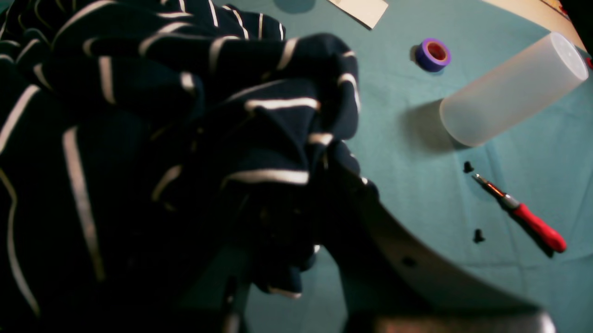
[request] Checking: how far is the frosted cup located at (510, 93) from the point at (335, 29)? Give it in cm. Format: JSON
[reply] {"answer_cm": 22.0}
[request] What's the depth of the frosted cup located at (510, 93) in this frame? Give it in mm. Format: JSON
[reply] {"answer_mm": 277}
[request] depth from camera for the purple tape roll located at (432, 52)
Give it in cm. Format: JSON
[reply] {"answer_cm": 38.3}
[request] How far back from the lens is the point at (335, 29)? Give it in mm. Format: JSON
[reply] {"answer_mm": 341}
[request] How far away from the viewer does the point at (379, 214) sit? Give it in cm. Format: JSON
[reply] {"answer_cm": 7.0}
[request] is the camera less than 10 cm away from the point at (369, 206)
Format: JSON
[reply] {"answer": true}
